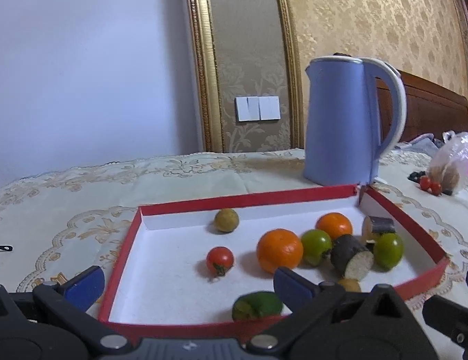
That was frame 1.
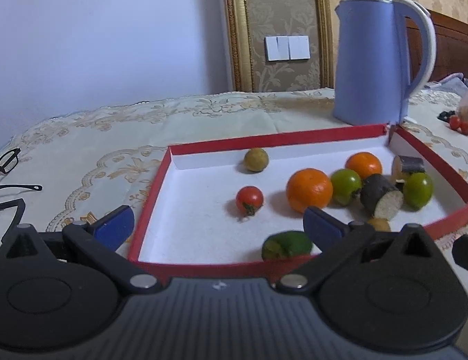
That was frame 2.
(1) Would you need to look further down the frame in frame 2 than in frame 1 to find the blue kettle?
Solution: no
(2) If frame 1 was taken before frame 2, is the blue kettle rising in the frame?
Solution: yes
